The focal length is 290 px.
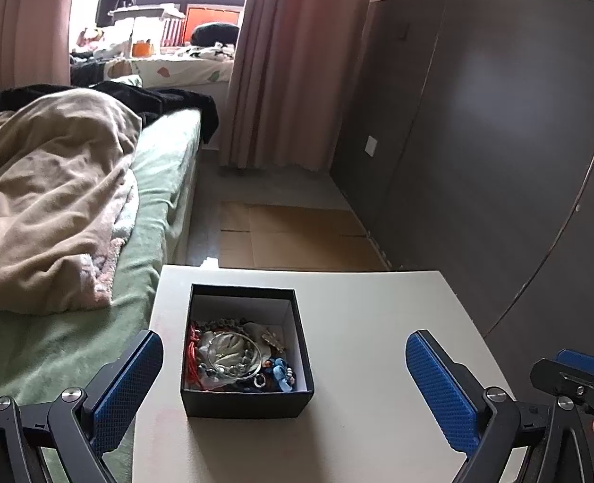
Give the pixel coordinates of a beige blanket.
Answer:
(21,202)

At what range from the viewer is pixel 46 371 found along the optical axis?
0.189 m

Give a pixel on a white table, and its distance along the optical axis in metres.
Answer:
[375, 415], 0.248 metres

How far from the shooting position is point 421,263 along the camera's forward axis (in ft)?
3.233

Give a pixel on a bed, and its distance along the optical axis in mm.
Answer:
[45, 344], 209 mm

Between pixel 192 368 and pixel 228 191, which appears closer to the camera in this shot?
pixel 192 368

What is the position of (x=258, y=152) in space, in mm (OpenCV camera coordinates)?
(-212, -501, 1585)

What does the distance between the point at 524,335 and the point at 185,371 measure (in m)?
0.754

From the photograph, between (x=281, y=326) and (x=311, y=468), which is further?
(x=281, y=326)

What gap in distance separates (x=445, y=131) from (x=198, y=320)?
3.169 feet

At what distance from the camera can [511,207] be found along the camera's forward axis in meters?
0.618

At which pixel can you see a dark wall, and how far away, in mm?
[517, 132], 575 mm

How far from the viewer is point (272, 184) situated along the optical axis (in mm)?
1598

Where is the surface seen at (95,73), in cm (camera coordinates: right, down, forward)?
(-112.8, -96.8, 114.7)

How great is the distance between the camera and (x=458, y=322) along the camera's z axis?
370mm

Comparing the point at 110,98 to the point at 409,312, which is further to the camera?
the point at 110,98

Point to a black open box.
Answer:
[246,402]

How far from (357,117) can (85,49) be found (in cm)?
207.0

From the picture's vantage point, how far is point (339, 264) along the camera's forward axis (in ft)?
3.782

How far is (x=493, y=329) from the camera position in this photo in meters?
0.642

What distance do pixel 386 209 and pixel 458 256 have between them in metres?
0.469

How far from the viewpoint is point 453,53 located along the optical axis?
2.489 feet
